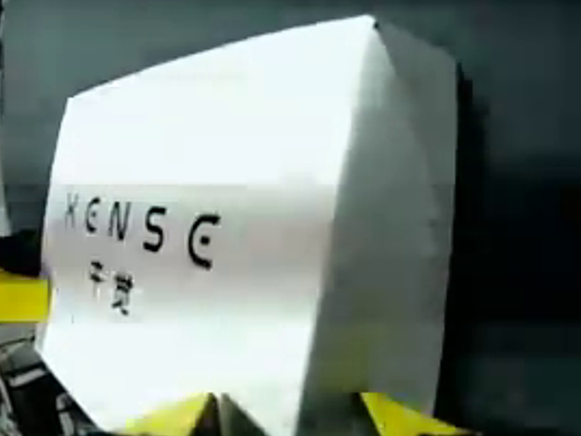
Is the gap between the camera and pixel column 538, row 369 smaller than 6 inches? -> yes
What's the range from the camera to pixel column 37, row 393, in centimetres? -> 203.6
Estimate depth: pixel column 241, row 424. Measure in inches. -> 4.3
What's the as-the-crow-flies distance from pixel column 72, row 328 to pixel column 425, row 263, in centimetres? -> 15.2
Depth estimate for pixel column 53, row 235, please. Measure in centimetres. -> 21.1
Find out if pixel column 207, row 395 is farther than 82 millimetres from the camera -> yes
